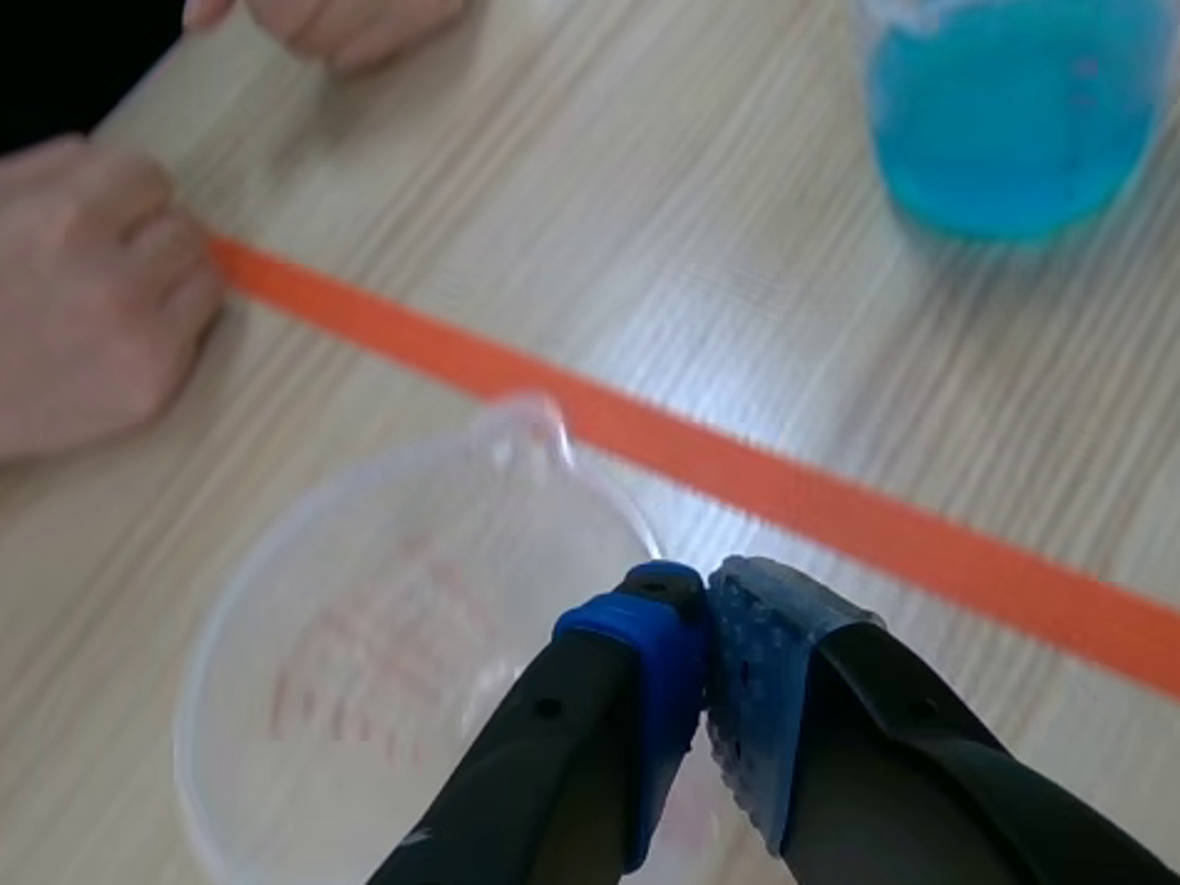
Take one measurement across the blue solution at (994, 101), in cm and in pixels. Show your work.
Real size ≈ 7.1 cm
Edges: (871, 94), (1158, 112)
Apparent size = √((1158 - 871)² + (112 - 94)²) = 288 px
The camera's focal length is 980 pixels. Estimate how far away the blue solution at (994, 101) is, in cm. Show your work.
Depth = focal length × real size / apparent size = 980 × 7.1 / 288 = 24.2 cm
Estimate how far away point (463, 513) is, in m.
0.195
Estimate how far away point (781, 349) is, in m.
0.280
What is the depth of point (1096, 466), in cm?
23.7
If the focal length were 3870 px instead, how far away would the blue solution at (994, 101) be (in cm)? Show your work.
Depth = focal length × real size / apparent size = 3870 × 7.1 / 288 = 95.4 cm
